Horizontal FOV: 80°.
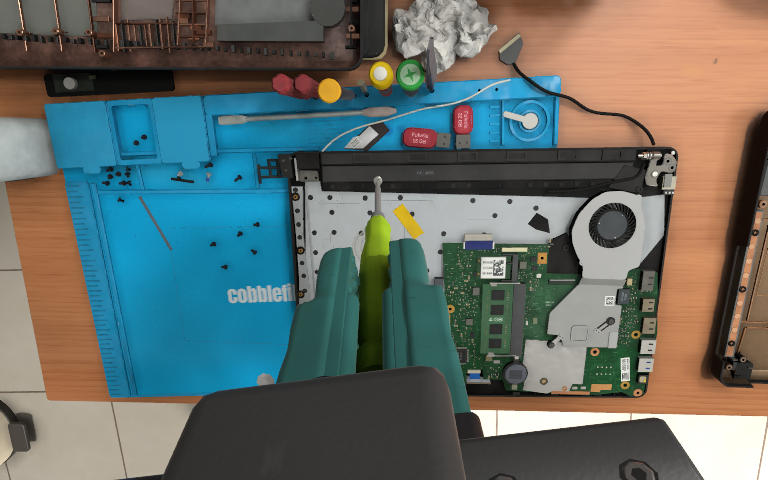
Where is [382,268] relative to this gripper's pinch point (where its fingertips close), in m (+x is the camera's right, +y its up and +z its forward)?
(0.002, 0.003, -0.004)

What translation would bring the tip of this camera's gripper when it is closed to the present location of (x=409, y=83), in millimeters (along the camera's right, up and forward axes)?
(19, 114, 138)

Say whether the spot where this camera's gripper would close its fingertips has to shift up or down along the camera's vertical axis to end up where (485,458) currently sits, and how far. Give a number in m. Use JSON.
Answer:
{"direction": "down", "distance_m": 0.019}

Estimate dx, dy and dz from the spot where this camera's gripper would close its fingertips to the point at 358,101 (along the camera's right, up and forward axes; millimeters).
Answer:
(-19, 129, 223)

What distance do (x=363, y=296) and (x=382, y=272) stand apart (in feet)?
0.044

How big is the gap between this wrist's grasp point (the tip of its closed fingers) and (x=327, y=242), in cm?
25.6

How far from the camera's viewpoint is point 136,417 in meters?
1.341

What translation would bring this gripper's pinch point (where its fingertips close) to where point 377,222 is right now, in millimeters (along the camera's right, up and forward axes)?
(0, 20, 30)

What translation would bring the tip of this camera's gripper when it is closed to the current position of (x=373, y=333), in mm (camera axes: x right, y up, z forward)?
(-1, -13, -31)

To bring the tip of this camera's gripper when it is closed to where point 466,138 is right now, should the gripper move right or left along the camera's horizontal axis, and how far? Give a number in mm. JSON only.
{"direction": "right", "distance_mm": 72}

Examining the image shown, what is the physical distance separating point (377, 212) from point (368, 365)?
0.313ft

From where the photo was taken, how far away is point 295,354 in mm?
108

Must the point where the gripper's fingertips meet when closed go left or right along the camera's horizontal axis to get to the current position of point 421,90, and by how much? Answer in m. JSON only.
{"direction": "right", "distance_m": 0.033}

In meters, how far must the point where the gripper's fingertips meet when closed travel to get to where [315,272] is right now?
0.265

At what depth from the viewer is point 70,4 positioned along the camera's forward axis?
13.70 inches

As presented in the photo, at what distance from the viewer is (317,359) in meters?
0.104

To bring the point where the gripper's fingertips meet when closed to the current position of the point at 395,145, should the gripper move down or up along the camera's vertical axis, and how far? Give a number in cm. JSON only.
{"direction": "up", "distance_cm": 9.4}

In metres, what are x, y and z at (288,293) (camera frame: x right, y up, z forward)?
(-0.090, -0.050, 0.428)

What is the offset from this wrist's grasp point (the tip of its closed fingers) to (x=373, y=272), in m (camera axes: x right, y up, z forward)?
(-0.001, 0.002, -0.006)
